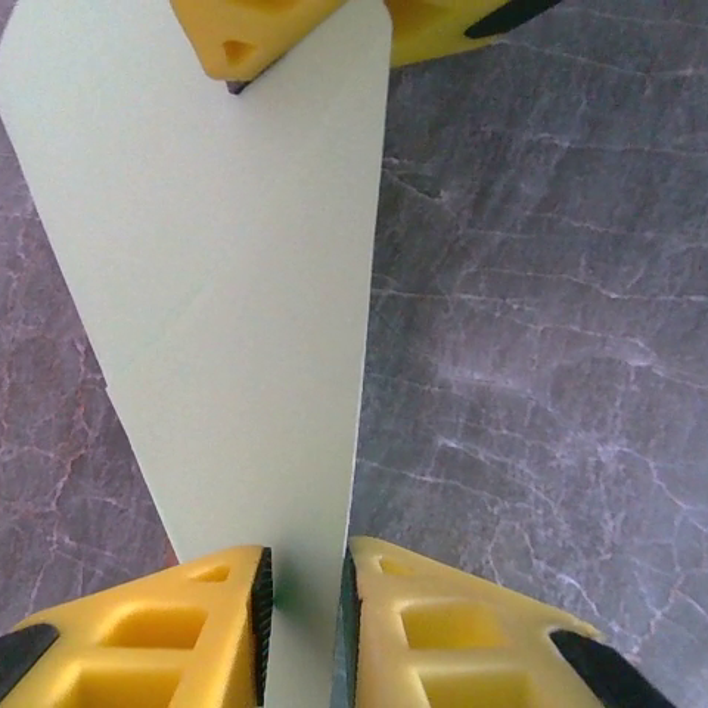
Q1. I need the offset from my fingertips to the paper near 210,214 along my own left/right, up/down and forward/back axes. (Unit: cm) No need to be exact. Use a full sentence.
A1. For the tool tip to get to the paper near 210,214, move it 2 centimetres left, 5 centimetres up and 5 centimetres forward.

